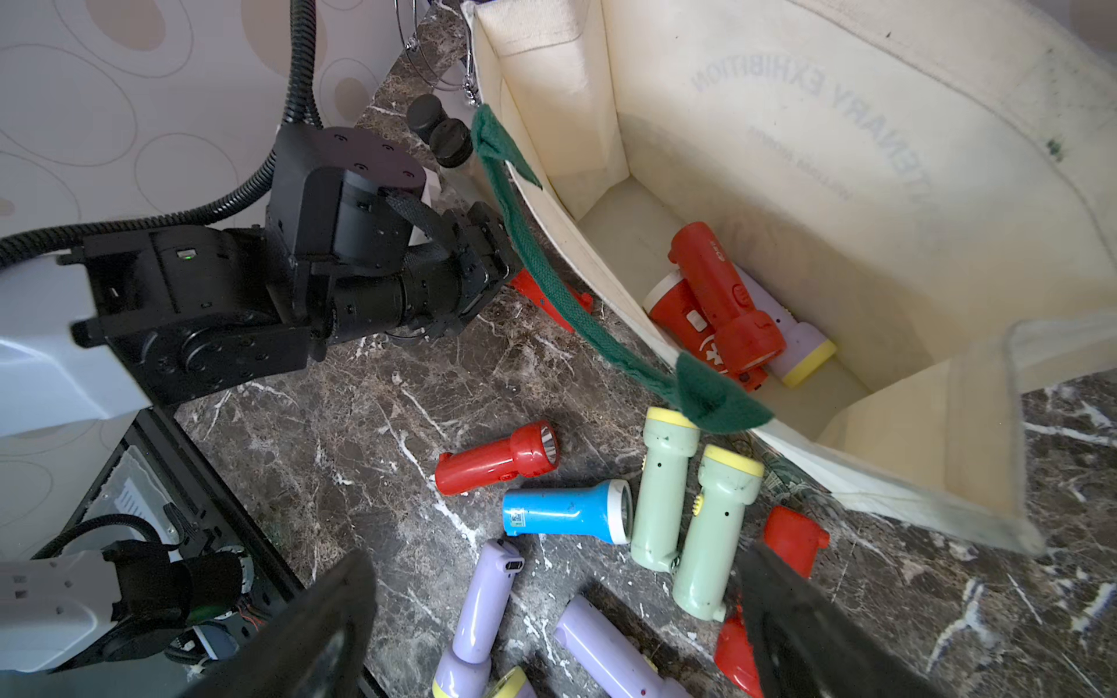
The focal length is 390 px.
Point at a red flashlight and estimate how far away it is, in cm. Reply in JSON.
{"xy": [525, 454], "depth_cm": 35.1}
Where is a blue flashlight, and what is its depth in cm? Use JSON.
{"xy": [591, 510], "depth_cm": 32.6}
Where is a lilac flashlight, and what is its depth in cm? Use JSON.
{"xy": [591, 638], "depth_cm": 31.2}
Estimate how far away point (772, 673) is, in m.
0.082
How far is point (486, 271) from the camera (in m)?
0.307
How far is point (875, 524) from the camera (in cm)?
30.3
